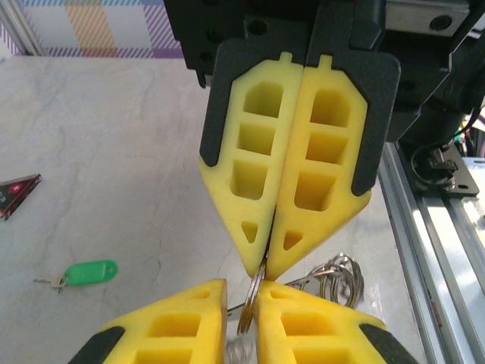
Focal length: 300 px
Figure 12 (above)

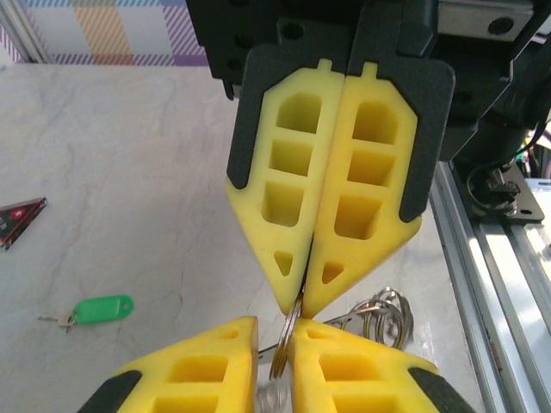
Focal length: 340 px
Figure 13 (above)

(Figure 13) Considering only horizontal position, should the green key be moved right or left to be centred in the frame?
right

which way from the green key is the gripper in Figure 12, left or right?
right

